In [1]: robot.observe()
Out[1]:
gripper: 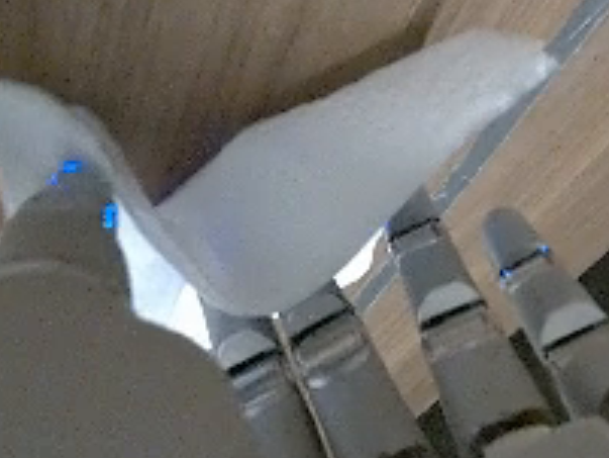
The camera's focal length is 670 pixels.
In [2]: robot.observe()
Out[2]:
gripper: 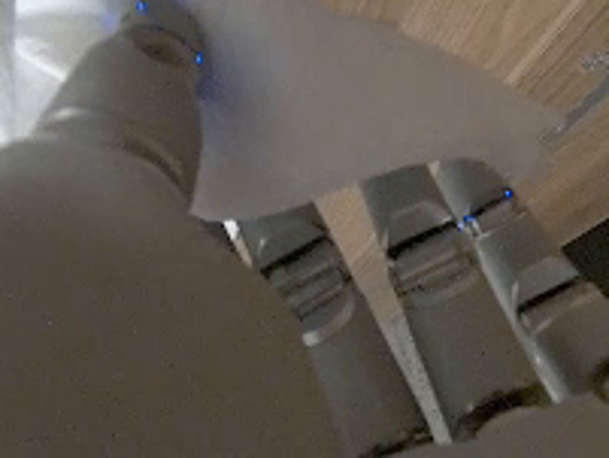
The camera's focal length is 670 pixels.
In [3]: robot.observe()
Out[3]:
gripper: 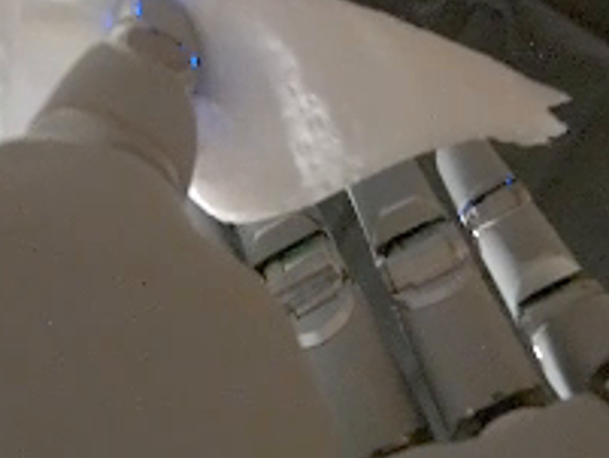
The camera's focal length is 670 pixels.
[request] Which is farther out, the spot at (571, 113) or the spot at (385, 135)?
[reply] The spot at (571, 113).
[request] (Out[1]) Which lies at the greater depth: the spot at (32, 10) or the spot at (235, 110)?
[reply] The spot at (235, 110).
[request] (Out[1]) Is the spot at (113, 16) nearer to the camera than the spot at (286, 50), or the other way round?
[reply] The spot at (113, 16).
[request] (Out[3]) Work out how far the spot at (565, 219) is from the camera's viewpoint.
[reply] 0.485 m.
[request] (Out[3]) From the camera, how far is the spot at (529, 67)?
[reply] 0.487 m.
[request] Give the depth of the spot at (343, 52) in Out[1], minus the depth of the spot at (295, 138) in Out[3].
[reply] 0.039 m.
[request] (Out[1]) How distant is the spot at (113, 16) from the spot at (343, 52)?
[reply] 0.060 m.
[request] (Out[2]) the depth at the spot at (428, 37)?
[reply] 0.282 m.
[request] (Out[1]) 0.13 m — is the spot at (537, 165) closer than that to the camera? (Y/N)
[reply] N.
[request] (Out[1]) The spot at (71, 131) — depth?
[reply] 0.124 m.
